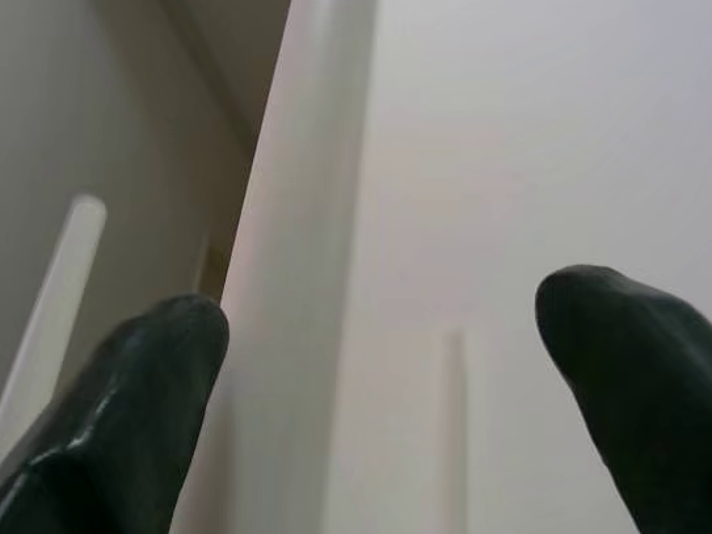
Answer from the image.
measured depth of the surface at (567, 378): 9.0 centimetres.
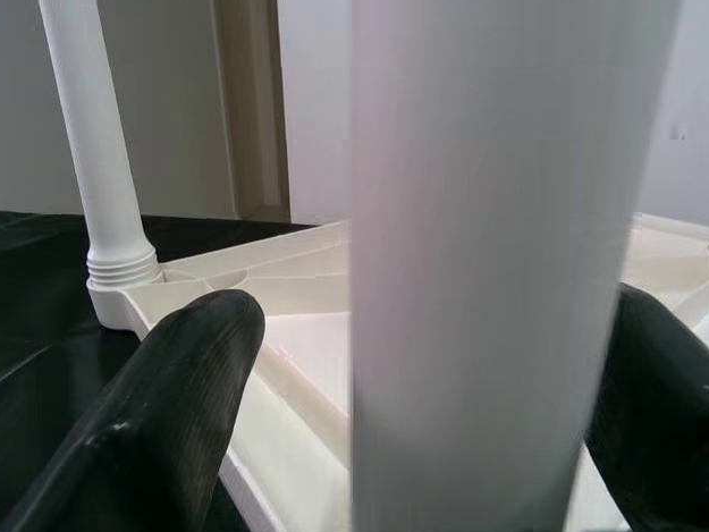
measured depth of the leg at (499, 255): 5.8 centimetres.
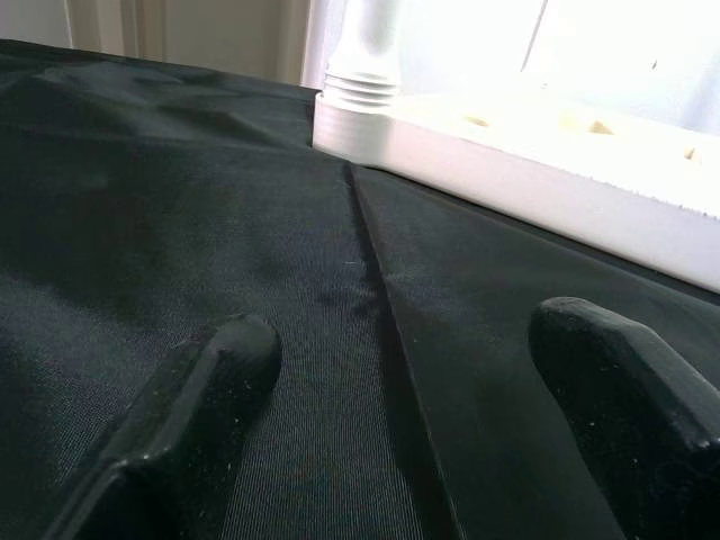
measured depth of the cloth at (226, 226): 20.3 centimetres.
